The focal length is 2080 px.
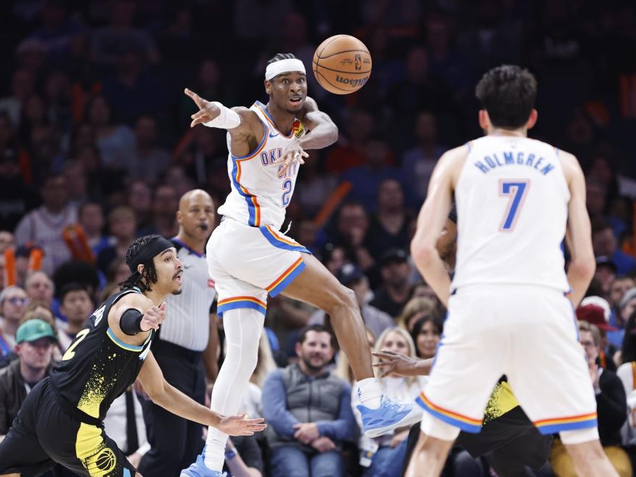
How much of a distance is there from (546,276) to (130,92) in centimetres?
1905

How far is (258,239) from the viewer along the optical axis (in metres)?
13.1

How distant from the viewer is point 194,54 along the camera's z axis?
3049 centimetres

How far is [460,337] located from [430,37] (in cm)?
2048

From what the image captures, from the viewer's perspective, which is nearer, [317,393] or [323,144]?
[323,144]

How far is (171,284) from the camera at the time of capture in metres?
13.2

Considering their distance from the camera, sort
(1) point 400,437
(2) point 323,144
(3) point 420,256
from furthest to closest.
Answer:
1. (1) point 400,437
2. (2) point 323,144
3. (3) point 420,256

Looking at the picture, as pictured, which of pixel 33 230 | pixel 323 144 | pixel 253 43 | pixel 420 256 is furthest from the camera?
pixel 253 43

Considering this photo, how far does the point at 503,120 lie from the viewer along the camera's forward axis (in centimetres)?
1049

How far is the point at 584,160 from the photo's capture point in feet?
91.5

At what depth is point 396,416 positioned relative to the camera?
41.7 feet

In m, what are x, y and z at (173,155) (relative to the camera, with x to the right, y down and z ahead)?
(-1.90, -1.09, 27.34)

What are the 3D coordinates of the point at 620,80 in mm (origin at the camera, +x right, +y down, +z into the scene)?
(4448, -2317, 30545)

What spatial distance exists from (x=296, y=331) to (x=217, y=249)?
315 inches

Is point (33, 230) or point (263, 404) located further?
point (33, 230)

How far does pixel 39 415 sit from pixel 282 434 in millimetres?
5429

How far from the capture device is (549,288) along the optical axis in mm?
9937

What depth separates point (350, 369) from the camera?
1956cm

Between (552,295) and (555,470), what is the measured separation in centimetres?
700

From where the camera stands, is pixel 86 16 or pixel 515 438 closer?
pixel 515 438

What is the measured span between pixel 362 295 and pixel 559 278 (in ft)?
38.4

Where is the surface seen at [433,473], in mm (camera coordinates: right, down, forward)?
(569, 1156, 10203)

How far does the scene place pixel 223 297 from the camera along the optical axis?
13.3 meters
